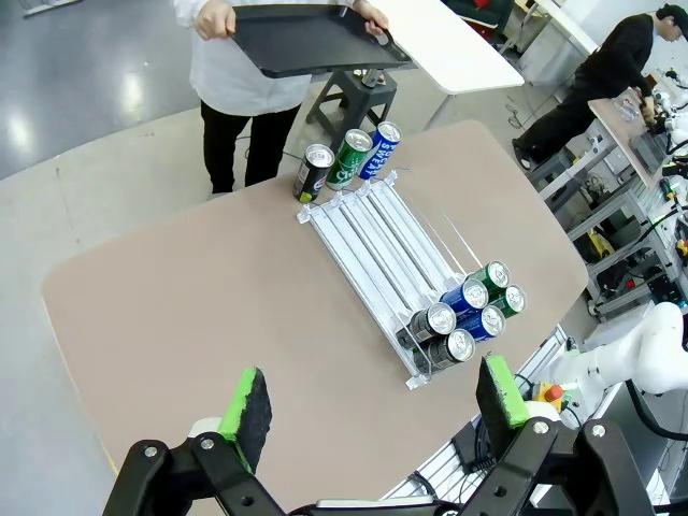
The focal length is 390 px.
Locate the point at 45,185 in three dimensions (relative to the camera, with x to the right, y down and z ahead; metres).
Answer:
(-1.360, -0.354, 1.384)

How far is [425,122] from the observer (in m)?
2.450

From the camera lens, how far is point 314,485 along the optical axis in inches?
21.13

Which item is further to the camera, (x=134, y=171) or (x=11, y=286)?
(x=134, y=171)

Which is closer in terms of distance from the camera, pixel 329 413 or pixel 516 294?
pixel 329 413

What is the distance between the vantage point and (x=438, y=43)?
125.5 cm

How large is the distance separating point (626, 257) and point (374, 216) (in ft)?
6.964

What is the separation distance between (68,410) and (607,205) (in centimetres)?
274.7

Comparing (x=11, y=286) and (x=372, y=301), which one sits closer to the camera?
(x=372, y=301)

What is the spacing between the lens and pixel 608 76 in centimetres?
166.9

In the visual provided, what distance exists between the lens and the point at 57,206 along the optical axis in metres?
1.373

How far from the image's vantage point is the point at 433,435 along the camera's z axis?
0.635 m

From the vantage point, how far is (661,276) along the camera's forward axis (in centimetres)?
180.8

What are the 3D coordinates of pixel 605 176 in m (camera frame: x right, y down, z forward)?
(2.400, -0.787, 2.935)

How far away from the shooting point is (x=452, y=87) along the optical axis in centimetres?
113.5

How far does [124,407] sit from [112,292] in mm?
184

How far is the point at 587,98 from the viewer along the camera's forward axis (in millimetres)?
1863

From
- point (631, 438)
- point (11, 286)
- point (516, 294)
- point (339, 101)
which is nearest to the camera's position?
point (516, 294)

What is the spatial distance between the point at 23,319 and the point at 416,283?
4.812 ft

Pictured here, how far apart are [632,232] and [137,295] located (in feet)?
9.575

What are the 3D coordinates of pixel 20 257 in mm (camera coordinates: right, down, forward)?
(-1346, -23, 1225)

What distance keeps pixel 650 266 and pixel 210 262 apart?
8.729ft

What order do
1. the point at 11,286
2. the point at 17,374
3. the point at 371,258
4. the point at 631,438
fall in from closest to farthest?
the point at 371,258, the point at 631,438, the point at 17,374, the point at 11,286
